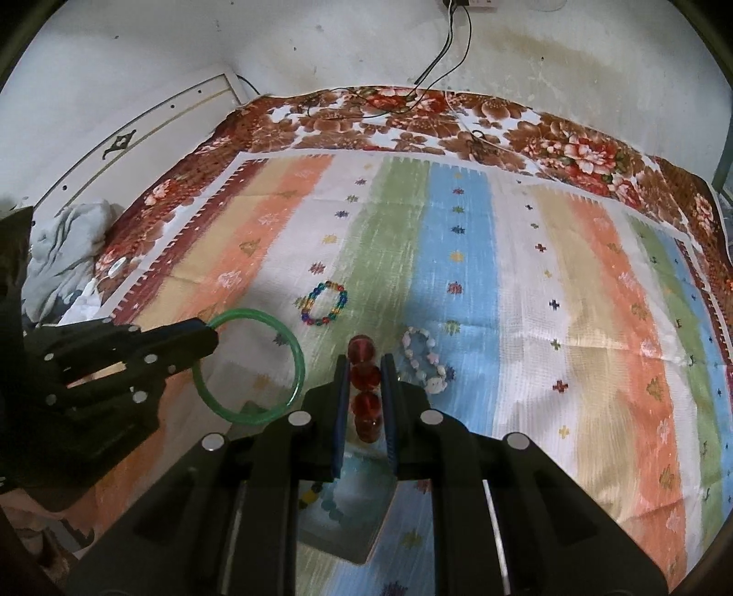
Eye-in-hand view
### depth from camera for the point at <150, 258>
Report lengths in cm. No need to be exact.
44

### is the point at <446, 294> nearer to camera compared to the point at <242, 189>
yes

### does the camera sit more than 100 centimeters from the point at <340, 128>
no

### Next: the point at <269, 222> or the point at <575, 136>, which is closer to the camera?
point at <269, 222>

